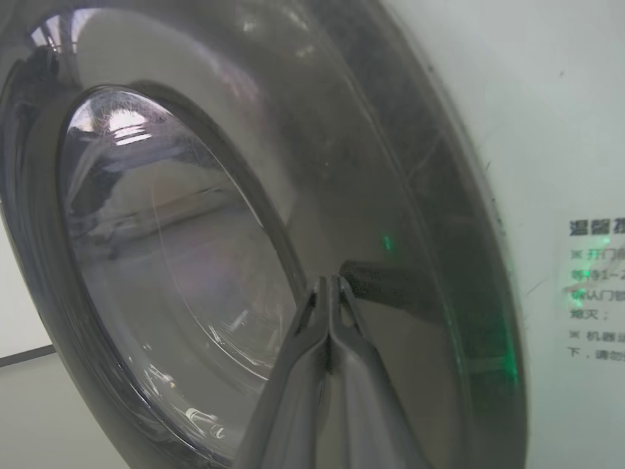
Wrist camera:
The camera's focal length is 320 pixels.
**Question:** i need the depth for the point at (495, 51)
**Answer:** From the lens, the point at (495, 51) is about 7.4 centimeters away.

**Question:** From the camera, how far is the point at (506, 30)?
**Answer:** Seen from the camera, the point at (506, 30) lies at a depth of 7.2 centimeters.

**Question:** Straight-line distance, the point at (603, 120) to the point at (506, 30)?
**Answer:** The distance from the point at (603, 120) to the point at (506, 30) is 3.0 centimeters.

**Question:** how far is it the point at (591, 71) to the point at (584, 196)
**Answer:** distance from the point at (591, 71) to the point at (584, 196) is roughly 2.8 centimeters

